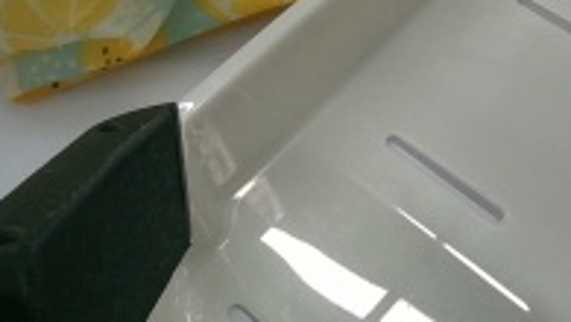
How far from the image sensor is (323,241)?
15.2 cm

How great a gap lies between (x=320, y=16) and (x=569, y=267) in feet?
0.270

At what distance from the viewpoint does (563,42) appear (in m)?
0.171

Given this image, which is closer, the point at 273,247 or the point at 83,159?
the point at 83,159

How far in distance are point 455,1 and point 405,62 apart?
0.090 feet

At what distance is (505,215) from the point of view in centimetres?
15.1

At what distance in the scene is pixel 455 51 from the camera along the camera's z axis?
0.173 metres

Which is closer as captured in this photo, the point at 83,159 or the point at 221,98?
the point at 83,159

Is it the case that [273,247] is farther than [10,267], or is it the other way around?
[273,247]

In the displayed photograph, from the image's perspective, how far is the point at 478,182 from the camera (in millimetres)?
155

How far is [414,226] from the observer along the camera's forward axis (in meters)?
0.152

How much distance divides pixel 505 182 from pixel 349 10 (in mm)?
58

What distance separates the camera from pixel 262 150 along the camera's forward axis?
0.160m

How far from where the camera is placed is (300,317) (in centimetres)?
14.5

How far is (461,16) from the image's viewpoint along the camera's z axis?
7.02 inches

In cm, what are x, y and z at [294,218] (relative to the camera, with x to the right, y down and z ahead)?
(0.3, 1.3, 15.6)

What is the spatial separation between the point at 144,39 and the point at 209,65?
0.030 metres

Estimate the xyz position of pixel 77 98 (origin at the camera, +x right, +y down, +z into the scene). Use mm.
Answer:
(-53, -17, 178)

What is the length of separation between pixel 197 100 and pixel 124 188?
0.051 m

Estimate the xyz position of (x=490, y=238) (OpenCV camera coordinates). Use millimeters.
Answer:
(49, 19, 149)
